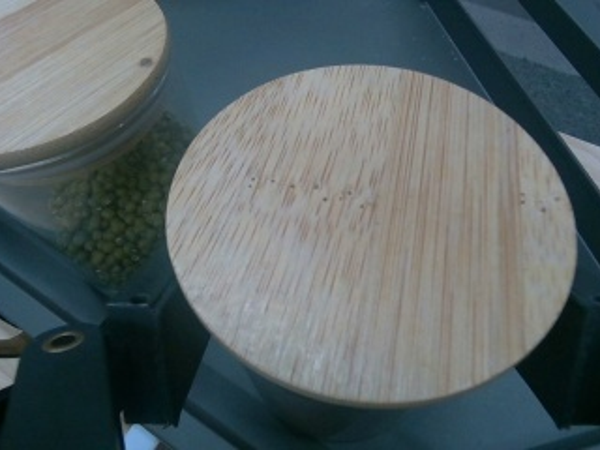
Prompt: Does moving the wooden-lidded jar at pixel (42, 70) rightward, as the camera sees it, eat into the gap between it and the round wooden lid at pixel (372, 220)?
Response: yes

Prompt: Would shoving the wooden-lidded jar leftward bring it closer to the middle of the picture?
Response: no

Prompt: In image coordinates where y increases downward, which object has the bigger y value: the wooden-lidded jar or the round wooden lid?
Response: the round wooden lid

